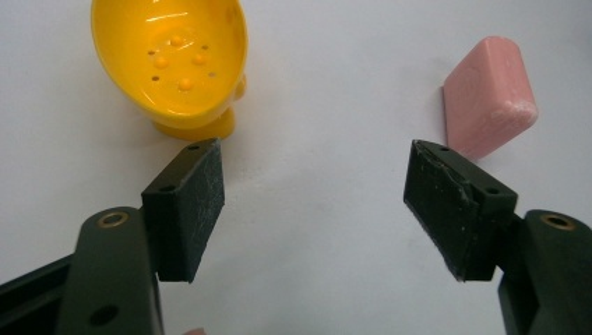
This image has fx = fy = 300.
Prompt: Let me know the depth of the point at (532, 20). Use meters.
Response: 0.344

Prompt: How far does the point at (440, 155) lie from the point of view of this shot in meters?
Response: 0.094

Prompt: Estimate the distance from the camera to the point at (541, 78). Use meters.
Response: 0.289

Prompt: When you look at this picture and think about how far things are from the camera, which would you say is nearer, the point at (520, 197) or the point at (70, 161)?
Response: point at (70, 161)

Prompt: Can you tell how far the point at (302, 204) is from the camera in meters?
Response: 0.177

